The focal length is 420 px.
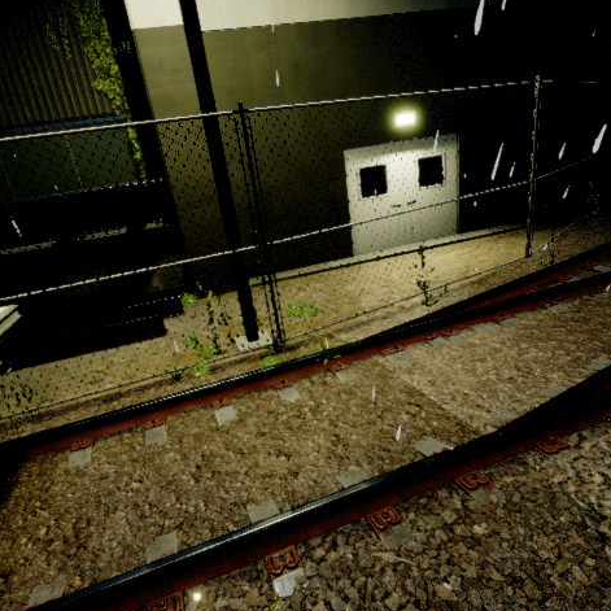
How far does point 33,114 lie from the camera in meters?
9.17

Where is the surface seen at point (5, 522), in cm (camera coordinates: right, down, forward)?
(-239, 173, 311)

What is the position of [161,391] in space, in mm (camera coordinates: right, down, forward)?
(-1777, 1063, 4964)

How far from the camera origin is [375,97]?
5822 mm

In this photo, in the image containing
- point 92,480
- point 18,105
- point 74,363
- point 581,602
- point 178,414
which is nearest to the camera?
point 581,602

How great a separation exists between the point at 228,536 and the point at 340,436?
1.43 m

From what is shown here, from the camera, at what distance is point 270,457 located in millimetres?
3497

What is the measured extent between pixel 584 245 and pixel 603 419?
5931 mm

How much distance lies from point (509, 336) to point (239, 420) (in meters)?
3.34

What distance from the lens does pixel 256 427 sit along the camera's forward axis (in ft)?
12.9

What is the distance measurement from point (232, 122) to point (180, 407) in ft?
22.0

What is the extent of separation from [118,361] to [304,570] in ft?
16.4

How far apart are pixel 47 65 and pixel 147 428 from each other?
29.7 feet

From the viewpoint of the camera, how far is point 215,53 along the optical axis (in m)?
8.46

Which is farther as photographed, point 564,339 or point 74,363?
point 74,363

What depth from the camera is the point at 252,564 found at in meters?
2.49

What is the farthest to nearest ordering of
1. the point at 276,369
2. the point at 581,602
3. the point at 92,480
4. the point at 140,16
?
the point at 140,16 → the point at 276,369 → the point at 92,480 → the point at 581,602

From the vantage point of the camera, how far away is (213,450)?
3657 millimetres

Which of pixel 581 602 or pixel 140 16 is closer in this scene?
pixel 581 602

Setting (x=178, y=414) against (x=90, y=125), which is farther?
(x=90, y=125)

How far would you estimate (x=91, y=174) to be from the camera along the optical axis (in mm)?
9909

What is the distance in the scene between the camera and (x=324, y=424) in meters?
3.82

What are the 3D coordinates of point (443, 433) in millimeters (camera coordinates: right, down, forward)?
(1154, 1098, 3514)
